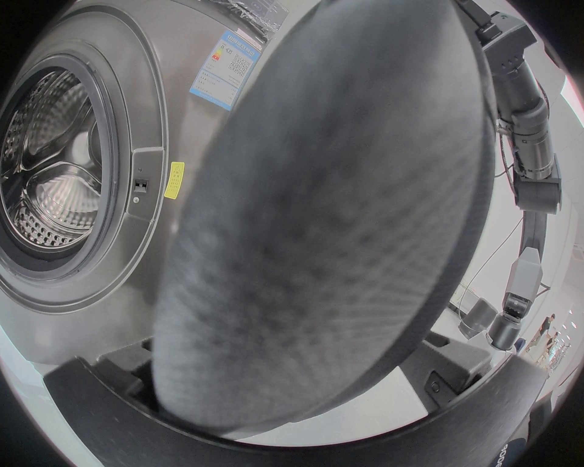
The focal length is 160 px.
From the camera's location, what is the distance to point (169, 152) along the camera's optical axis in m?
0.163

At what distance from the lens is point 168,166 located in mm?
171

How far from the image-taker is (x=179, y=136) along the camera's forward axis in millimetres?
161

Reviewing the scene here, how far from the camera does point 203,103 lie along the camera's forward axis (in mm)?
156

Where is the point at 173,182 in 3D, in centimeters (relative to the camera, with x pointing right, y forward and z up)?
(-16.6, 18.6, 7.3)

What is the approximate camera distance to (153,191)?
0.173 metres

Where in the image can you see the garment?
(328, 213)

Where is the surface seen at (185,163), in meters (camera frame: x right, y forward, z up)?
(-0.149, 0.185, 0.099)

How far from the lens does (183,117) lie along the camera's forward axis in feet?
0.493

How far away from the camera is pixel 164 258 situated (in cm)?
22.6

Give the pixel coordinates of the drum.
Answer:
[49,170]

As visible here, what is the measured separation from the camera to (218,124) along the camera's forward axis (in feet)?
0.614
